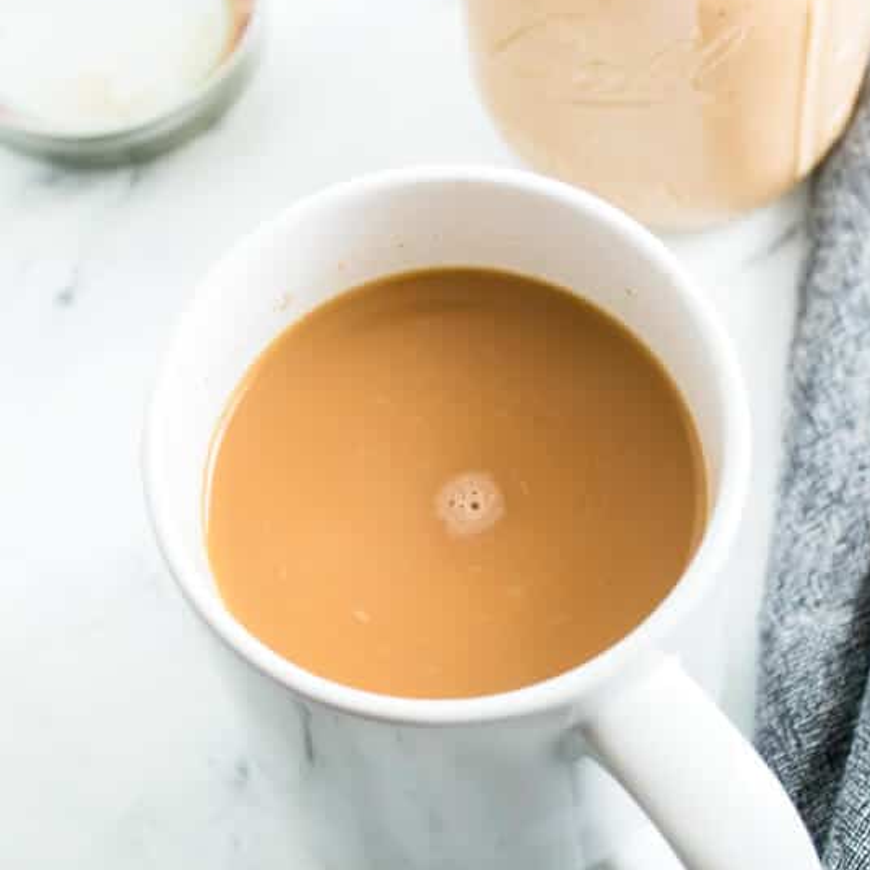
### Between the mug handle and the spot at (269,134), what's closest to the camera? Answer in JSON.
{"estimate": "mug handle"}

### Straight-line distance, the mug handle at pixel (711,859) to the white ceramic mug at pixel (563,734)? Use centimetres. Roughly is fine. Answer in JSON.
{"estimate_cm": 3}

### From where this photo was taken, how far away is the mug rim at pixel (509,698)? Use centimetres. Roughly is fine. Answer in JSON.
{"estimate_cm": 44}

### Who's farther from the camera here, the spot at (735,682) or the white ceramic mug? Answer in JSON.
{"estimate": "spot at (735,682)"}

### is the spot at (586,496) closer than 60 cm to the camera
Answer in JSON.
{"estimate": true}

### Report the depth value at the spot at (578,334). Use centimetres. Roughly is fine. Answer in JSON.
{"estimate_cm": 50}

